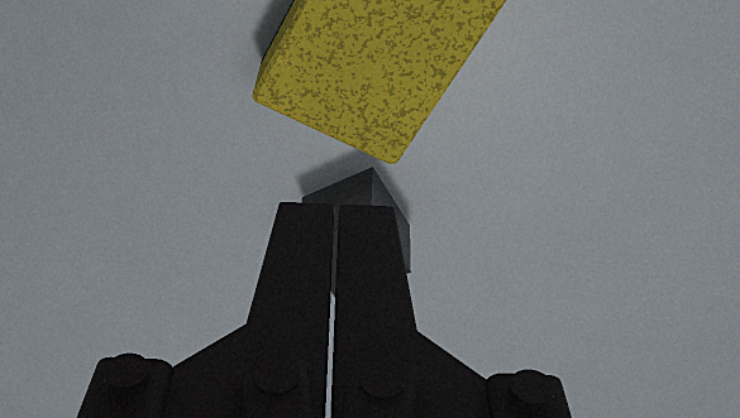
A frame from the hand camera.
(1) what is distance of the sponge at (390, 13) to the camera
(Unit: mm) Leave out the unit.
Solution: 364
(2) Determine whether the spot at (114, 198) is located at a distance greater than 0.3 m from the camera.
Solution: Yes.
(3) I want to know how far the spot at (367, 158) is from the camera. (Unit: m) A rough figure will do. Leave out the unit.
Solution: 0.45
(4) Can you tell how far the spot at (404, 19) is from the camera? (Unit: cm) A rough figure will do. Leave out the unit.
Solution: 37
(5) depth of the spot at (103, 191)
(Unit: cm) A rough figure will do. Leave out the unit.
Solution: 46
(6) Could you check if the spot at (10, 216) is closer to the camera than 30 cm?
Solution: No.
